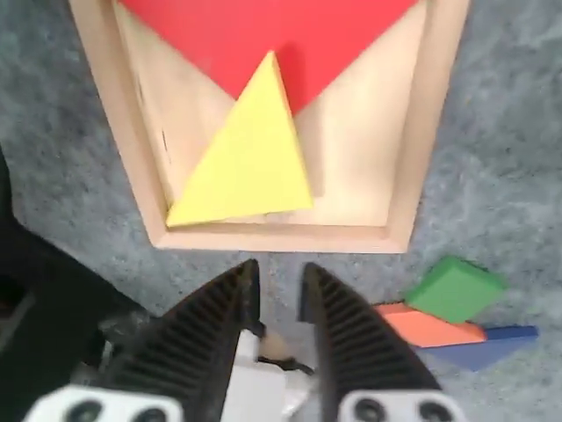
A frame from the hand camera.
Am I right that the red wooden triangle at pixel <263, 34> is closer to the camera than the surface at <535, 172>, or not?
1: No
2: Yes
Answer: 2
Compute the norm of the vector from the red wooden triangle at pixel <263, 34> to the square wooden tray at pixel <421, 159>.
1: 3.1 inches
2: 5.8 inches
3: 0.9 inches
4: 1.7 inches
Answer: 1
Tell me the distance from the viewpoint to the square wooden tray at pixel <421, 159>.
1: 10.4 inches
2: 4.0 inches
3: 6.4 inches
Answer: 3
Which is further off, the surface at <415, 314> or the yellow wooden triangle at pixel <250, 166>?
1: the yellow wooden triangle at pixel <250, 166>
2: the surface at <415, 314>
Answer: 2
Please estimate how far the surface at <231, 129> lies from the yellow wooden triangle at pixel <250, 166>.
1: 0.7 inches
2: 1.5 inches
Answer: 1
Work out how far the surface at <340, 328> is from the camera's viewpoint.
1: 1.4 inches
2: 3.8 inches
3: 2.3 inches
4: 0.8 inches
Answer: 2
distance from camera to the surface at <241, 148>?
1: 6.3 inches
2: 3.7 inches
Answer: 1
